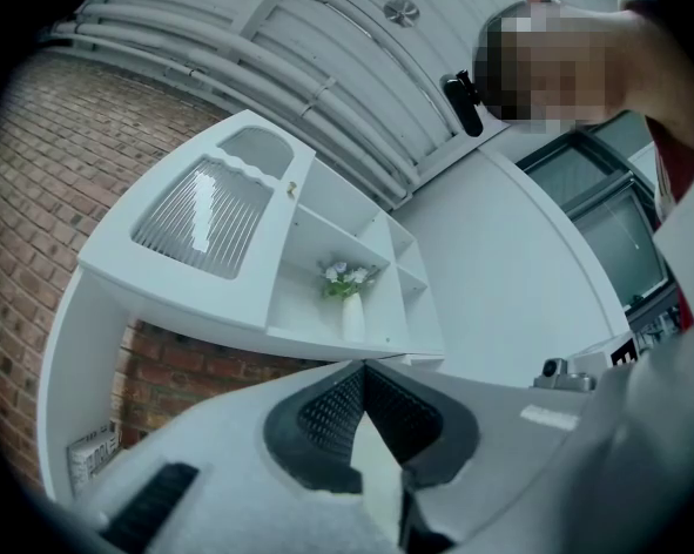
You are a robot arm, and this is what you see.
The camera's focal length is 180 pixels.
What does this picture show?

A wide-angle view from a gripper shows a white cabinet with a vase of flowers on its shelf, against a brick wall under a ceiling with pipes, with a person whose face is blurred at the upper right.

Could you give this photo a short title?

Gripper beside a white cabinet

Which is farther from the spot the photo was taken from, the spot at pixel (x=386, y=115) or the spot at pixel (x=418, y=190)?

That's the spot at pixel (x=418, y=190).

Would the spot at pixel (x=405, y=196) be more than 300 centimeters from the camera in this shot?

No

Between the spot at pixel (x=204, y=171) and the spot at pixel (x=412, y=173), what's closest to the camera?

The closer one is the spot at pixel (x=204, y=171).

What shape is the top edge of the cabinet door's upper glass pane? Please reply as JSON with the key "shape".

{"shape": "arched"}

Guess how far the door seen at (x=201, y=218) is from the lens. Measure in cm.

The door seen at (x=201, y=218) sits about 24.6 centimeters away.

